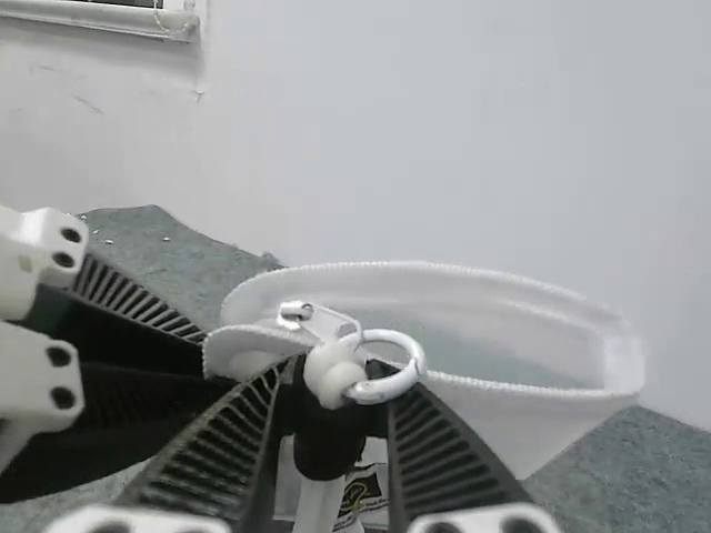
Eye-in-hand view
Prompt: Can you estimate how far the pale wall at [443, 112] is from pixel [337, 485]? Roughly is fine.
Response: 38 cm.

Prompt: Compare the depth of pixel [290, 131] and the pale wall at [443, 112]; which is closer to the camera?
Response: The pale wall at [443, 112].

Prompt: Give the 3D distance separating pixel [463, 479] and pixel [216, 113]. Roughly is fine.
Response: 59 cm.

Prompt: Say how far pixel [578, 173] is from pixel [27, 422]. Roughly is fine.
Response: 39 cm.

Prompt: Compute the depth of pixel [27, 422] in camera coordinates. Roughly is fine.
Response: 10 cm.

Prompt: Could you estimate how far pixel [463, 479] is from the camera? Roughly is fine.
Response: 9 cm.

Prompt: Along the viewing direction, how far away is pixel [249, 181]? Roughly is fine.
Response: 60 cm.

